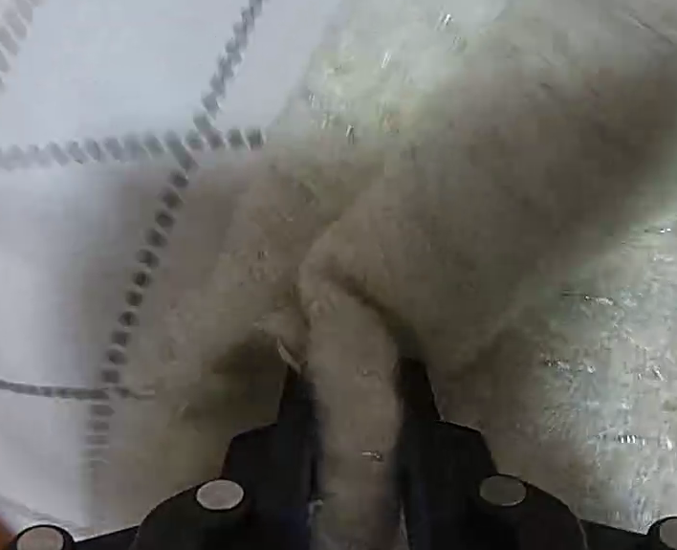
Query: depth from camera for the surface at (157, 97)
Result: About 11.8 centimeters.
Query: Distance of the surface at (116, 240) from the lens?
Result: About 12.1 centimeters.
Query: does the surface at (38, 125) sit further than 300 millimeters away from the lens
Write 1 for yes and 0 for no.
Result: 0
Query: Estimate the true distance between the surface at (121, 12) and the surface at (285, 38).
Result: About 3.7 centimeters.
